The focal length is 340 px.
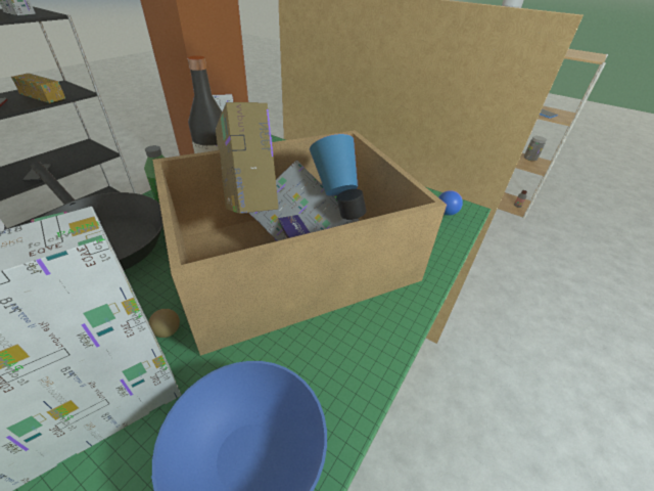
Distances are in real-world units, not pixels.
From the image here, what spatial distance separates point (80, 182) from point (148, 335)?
2.23 metres

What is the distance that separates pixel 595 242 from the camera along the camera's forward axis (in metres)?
1.87

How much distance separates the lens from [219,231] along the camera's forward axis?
719mm

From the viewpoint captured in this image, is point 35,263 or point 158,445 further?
point 158,445

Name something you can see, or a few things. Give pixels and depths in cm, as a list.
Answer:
- ball (451, 202): 76.7 cm
- bowl (242, 433): 42.4 cm
- box (246, 158): 48.3 cm

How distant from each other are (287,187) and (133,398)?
39.4 centimetres

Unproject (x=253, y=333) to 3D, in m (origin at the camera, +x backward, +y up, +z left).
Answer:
(-0.528, -0.136, 0.112)

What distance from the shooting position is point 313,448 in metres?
0.39

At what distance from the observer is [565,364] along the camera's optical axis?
1297mm

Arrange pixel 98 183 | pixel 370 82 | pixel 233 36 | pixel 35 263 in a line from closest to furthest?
pixel 35 263
pixel 370 82
pixel 233 36
pixel 98 183

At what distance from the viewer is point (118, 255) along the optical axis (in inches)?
25.65

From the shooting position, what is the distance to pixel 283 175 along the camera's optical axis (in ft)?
2.07

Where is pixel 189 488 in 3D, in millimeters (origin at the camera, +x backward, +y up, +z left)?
(-365, -258, 146)

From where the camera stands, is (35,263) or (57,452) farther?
(57,452)

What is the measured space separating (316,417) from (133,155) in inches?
99.48

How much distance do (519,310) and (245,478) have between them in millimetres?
1437

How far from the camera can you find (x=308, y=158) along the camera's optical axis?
0.71 meters

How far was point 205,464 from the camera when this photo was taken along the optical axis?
39.5 cm
